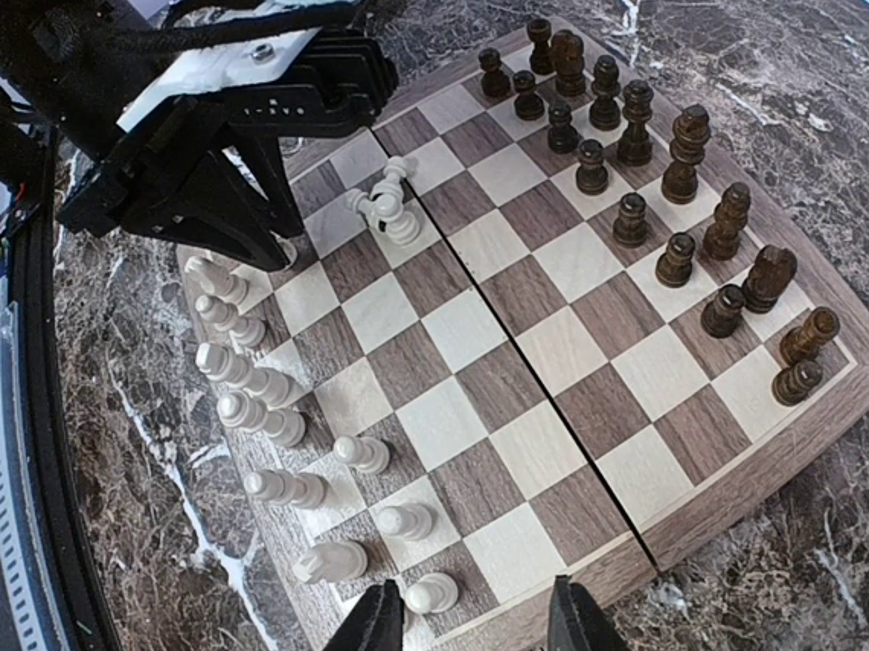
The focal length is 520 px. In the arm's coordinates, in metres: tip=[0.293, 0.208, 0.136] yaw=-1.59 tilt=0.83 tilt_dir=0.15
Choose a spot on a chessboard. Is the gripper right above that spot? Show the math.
Chessboard: at (554, 401)
Where the gripper would land: (526, 571)
Offset right in the picture ≈ 0.013 m
Offset up in the picture ≈ 0.067 m
Picture right, in the arm's axes = (cos(yaw), sin(yaw)) = (cos(-1.59), sin(-1.59)) = (-0.019, -1.000)
Picture up, in the arm's axes = (-sin(yaw), cos(yaw)) = (1.000, -0.019)
Move = offset right × picture right + offset up × picture up = 0.013 × (-0.019, -1.000) + 0.067 × (1.000, -0.019) = (0.067, -0.014) m
Goal = tip + move = (0.293, 0.208) + (0.067, -0.014) = (0.360, 0.194) m
Distance to move = √(0.067² + (-0.014)²) = 0.068 m
Lined up (within 0.02 m)? 0.068 ≥ 0.02, so no
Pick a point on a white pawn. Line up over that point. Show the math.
White pawn: at (246, 330)
Where the gripper would land: (526, 571)
Offset right in the picture ≈ -0.132 m
Offset up in the picture ≈ 0.107 m
Picture right, in the arm's axes = (cos(yaw), sin(yaw)) = (cos(-1.59), sin(-1.59)) = (-0.019, -1.000)
Picture up, in the arm's axes = (-sin(yaw), cos(yaw)) = (1.000, -0.019)
Move = offset right × picture right + offset up × picture up = -0.132 × (-0.019, -1.000) + 0.107 × (1.000, -0.019) = (0.110, 0.130) m
Goal = tip + move = (0.293, 0.208) + (0.110, 0.130) = (0.403, 0.338) m
Distance to move = √(0.110² + 0.130²) = 0.170 m
Lined up to begin with (within 0.02 m)? 0.170 ≥ 0.02, so no
